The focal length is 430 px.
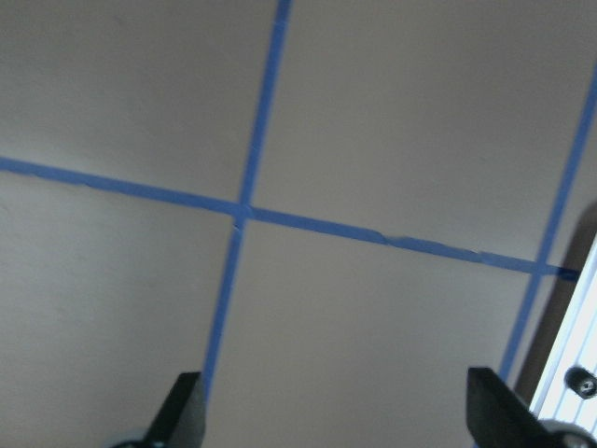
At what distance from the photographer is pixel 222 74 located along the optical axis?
0.307 meters

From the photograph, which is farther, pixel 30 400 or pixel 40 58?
pixel 30 400

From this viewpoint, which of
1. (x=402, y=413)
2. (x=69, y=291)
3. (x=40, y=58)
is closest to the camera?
(x=40, y=58)

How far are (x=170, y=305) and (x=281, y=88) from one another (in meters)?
0.185

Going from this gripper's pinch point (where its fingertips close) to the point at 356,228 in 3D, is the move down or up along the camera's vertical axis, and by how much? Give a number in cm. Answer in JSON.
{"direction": "up", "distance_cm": 5.4}

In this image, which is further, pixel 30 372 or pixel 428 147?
pixel 30 372

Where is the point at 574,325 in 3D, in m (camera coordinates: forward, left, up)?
(0.353, -0.223, -0.083)

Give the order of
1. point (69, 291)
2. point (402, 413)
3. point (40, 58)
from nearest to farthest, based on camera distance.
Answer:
point (40, 58)
point (69, 291)
point (402, 413)

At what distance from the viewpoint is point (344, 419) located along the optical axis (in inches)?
14.26

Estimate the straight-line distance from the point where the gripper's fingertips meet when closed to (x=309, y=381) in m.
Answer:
0.207

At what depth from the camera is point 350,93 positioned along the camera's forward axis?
0.313 metres

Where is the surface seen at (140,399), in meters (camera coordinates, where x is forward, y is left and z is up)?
(0.352, 0.130, -0.143)

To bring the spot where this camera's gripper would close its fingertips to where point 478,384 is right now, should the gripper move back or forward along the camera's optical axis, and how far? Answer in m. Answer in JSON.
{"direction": "back", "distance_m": 0.025}

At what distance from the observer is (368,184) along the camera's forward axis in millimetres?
326

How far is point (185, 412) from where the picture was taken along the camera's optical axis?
0.122 meters

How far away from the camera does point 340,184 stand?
1.067 ft

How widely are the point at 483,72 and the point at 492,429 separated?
26.5cm

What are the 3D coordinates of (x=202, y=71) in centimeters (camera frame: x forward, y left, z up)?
(30.6, 6.9, 10.8)

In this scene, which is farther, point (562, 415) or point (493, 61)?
point (562, 415)

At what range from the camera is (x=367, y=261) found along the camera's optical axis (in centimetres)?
33.7

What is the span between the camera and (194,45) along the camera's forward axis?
0.994 feet

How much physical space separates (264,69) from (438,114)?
0.131m

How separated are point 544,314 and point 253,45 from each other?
0.308m

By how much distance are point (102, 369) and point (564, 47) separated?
0.428 meters

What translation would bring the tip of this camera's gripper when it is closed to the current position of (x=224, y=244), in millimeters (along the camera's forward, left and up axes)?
(170, 70, 42)

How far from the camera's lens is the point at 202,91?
30.9 cm

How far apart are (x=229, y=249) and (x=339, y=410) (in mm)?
163
